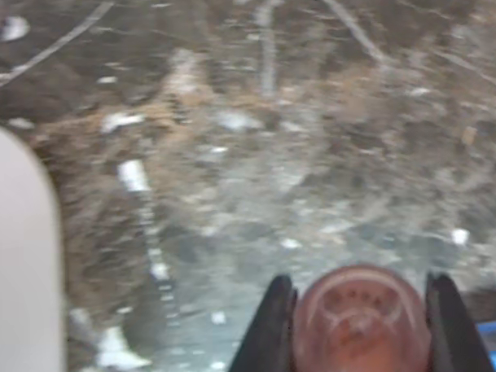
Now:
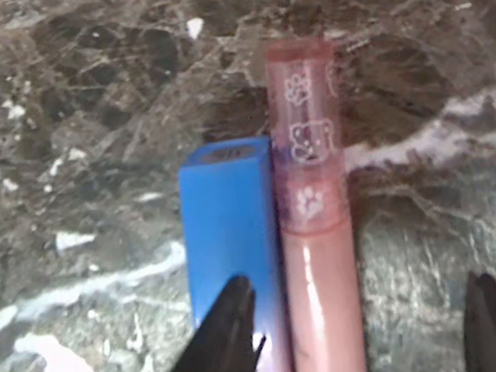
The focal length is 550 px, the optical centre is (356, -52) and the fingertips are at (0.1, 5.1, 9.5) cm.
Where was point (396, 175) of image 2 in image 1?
out of view
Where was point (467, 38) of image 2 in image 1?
out of view
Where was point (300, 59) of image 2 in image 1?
out of view
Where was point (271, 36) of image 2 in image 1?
out of view
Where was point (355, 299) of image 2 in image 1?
out of view
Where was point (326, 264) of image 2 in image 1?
out of view
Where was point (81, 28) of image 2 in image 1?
[378, 233]
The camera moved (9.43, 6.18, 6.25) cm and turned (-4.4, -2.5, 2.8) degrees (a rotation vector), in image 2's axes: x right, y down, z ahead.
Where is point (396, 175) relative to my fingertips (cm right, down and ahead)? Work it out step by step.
Match in image 1: out of view, so can't triangulate
Depth by eye ≈ 14.3 cm
Right of the camera ≈ 1.0 cm
Down from the camera ≈ 5.5 cm
Offset = (right, down, depth) - fingertips = (1.0, 5.5, 14.3) - (0.1, 5.1, 9.5) = (0.9, 0.4, 4.8) cm
Would closing now pinch that exact spot? no
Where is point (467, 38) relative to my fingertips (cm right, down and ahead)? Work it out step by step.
Match in image 1: out of view, so can't triangulate
Depth by eye ≈ 14.4 cm
Right of the camera ≈ 2.9 cm
Down from the camera ≈ 2.2 cm
Offset = (right, down, depth) - fingertips = (2.9, 2.2, 14.4) - (0.1, 5.1, 9.5) = (2.8, -2.9, 4.9) cm
Would closing now pinch that exact spot? no
